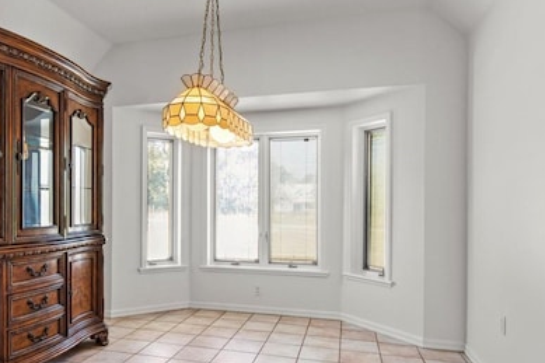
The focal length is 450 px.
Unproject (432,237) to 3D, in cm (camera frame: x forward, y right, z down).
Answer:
(412, 137, 50)

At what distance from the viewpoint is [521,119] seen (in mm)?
2917

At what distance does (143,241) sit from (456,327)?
320cm

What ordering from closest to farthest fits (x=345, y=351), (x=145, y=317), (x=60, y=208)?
1. (x=60, y=208)
2. (x=345, y=351)
3. (x=145, y=317)

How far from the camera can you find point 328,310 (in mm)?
4967

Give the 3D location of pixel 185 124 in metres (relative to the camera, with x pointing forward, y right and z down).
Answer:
(2.46, -0.49, -0.31)

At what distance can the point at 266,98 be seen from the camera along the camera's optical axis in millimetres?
4645

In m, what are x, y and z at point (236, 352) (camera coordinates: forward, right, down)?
(3.70, -0.32, 1.45)

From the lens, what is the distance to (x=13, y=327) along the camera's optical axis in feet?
8.80

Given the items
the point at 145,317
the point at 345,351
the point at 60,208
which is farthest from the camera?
the point at 145,317

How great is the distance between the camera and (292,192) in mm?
5262

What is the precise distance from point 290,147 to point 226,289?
1816mm

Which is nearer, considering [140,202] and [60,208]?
[60,208]

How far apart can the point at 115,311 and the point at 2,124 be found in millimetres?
2657

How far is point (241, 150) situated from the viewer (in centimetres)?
533

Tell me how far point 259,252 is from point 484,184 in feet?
8.24

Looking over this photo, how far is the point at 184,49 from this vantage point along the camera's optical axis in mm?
4755

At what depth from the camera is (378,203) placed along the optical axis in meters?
4.82

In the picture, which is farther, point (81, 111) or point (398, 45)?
point (398, 45)

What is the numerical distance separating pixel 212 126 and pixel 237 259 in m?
3.01

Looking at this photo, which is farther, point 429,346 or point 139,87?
point 139,87

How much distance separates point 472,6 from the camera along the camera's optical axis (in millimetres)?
3749

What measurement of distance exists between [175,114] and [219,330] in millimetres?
2649
